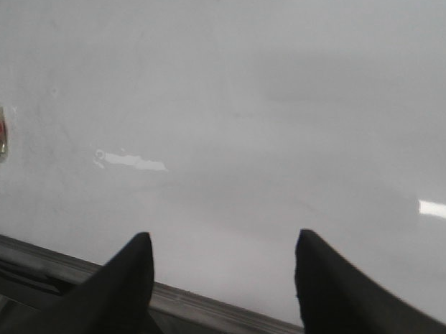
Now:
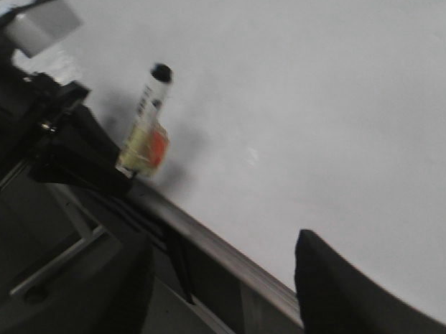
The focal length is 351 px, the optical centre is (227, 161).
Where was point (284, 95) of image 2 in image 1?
[97, 91]
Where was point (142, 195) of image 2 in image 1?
out of view
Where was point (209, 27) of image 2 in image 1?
[4, 39]
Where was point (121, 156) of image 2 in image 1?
moved
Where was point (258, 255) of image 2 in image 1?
hidden
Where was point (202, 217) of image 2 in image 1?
[53, 244]
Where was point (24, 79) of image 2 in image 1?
moved
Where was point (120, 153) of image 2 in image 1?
moved
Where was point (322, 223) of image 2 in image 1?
[168, 208]
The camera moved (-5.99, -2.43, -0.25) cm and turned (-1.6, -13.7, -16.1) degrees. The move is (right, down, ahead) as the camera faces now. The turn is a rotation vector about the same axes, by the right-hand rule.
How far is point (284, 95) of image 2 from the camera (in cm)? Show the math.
Match in image 1: (97, 91)
Lens distortion: small
Without the rotation = (97, 91) rotated by (1.6, 13.7, 16.1) degrees = (209, 64)
Shift in x = 209 − 284 = -75 px
Pixels from centre = 209 − 227 = -18 px
Depth = (focal length × move right − pixels from centre × move ahead) / shift = (351 × (-5.99) − (-18) × (-0.25)) / (-75) = (-2102.49 − 4.5) / (-75) = -2106.99 / (-75) = 28.1 cm
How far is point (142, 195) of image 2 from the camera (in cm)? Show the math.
Match in image 1: out of view, so can't triangulate
Depth by eye ≈ 35.8 cm
